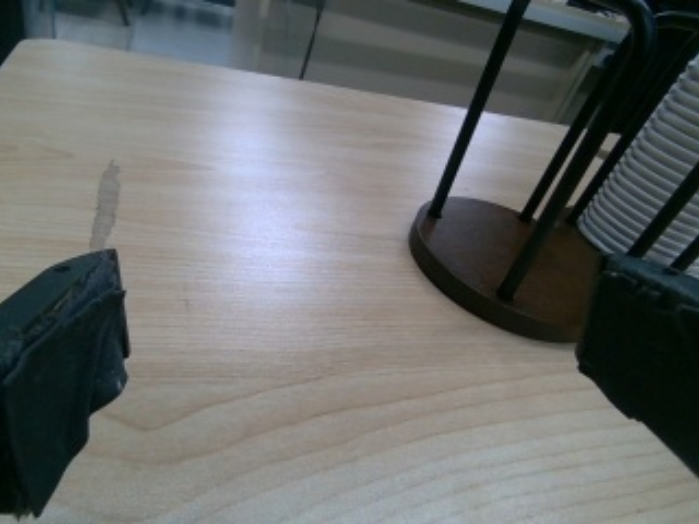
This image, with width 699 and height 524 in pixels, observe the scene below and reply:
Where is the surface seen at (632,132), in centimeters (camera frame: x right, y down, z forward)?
(15.3, -7.1, 27.4)

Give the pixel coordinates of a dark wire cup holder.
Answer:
(505, 263)

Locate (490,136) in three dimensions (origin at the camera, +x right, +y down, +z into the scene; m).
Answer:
(0.132, -0.119, 0.462)

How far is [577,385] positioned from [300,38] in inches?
56.72

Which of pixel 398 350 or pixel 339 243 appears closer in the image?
pixel 398 350

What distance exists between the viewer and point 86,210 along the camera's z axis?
7.78 inches

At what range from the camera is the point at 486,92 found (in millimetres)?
224

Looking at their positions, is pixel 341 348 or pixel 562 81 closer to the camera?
pixel 341 348

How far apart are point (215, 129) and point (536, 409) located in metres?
0.241

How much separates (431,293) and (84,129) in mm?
210

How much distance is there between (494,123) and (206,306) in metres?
0.423

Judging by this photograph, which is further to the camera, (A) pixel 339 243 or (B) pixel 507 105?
(B) pixel 507 105

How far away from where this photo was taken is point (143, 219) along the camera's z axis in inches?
8.04

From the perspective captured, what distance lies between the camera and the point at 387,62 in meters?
1.579

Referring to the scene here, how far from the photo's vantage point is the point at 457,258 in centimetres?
23.3

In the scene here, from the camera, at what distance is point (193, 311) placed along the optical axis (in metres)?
0.170

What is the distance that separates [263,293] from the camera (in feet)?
0.621

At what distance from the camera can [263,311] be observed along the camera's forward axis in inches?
7.13
